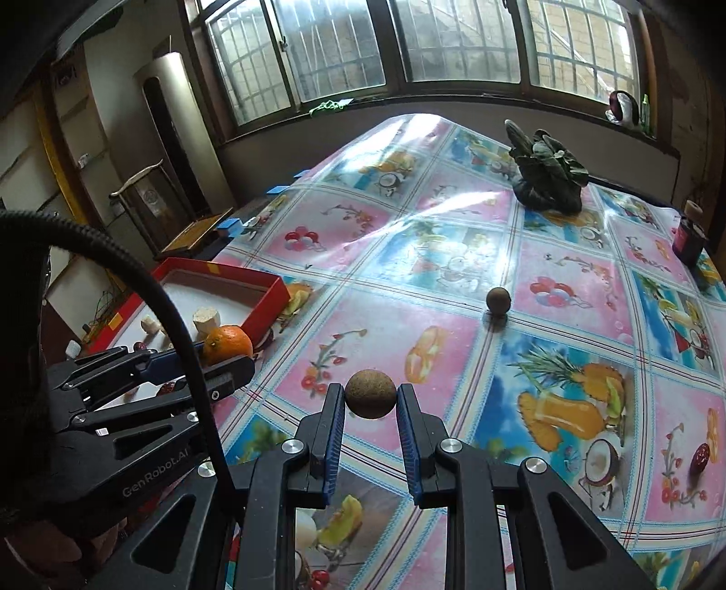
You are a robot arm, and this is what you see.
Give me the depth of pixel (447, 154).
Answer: About 40.2 centimeters from the camera.
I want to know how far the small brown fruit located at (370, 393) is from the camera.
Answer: Roughly 11.4 centimeters from the viewpoint.
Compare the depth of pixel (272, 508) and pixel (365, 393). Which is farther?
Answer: Pixel (365, 393), by depth.
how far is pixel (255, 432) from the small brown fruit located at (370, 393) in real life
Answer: roughly 12.4 centimeters
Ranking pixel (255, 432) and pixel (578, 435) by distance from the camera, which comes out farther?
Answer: Probably pixel (255, 432).
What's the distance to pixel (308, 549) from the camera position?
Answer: Approximately 12.5 centimeters.
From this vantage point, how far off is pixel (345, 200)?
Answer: It's about 36.4 centimeters away.
